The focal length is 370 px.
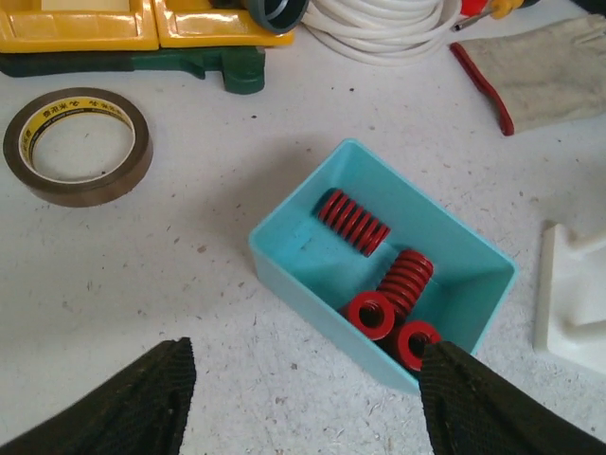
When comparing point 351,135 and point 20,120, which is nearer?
point 20,120

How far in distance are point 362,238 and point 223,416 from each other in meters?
0.154

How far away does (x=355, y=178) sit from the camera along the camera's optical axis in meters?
0.275

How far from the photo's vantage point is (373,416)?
25.3 cm

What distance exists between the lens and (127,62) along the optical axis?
319 millimetres

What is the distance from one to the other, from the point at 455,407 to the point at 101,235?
0.881ft

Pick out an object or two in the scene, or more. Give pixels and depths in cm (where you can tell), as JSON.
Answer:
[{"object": "teal bin", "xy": [309, 307]}, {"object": "springs", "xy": [353, 222], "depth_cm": 27.6}]

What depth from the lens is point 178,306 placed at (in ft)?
0.852

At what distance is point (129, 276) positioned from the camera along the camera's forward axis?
0.859ft

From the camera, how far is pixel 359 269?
0.290 m

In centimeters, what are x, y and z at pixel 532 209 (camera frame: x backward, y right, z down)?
(-35.1, 21.4, -2.2)

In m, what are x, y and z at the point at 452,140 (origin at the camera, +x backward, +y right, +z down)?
(-0.367, 0.143, -0.091)

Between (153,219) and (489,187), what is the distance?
0.302 m

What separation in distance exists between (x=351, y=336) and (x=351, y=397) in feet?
0.241

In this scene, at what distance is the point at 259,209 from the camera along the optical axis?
0.985 ft

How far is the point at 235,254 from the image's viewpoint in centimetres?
28.2

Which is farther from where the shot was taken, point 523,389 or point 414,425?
point 523,389

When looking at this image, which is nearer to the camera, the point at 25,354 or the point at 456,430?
the point at 456,430
